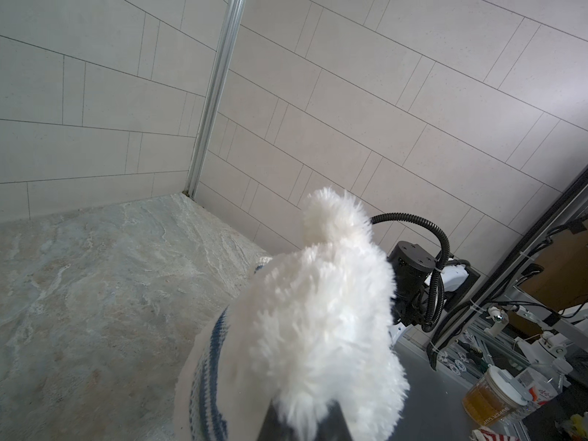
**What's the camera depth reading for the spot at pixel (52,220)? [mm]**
593

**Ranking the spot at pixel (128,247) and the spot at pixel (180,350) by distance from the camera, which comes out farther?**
spot at pixel (128,247)

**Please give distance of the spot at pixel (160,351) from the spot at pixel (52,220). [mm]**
414

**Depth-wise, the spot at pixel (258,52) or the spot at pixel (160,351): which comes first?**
spot at pixel (160,351)

